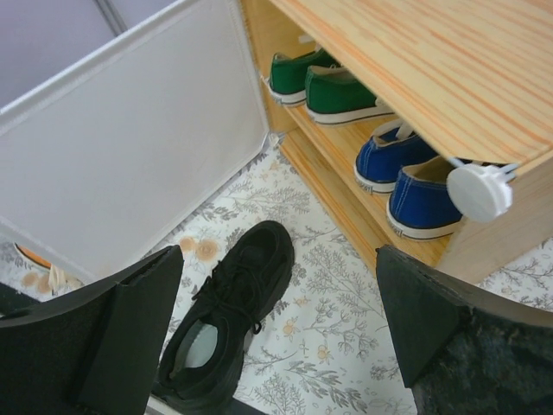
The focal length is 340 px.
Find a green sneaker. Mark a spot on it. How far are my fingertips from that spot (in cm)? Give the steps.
Where the fingertips would meet: at (278, 253), depth ≈ 14.9 cm
Green sneaker: at (287, 79), depth ≈ 46.6 cm
Ahead = object depth - fingertip depth = 46.6 - 14.9 = 31.7 cm
Right of the fingertips ≈ 1.1 cm
Down from the fingertips ≈ -20.0 cm
Total distance = sqrt(ahead^2 + right^2 + down^2) = sqrt(31.7^2 + 1.1^2 + (-20.0)^2) = 37.5 cm
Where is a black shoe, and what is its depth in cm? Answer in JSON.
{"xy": [263, 271], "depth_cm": 46.6}
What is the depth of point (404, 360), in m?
0.11
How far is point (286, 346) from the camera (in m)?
0.47
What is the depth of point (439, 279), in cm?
10.0
